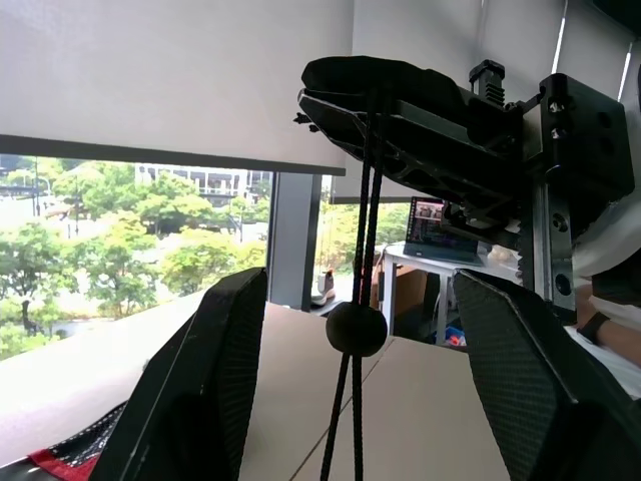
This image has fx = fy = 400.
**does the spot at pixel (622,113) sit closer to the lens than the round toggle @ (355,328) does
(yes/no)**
No

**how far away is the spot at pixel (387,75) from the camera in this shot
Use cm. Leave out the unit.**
12.6

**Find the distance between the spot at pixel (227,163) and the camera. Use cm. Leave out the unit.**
79.0

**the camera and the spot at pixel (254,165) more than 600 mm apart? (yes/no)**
Yes

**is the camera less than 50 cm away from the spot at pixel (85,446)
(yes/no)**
Yes

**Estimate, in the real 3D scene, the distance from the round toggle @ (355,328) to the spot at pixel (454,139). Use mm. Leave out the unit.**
69

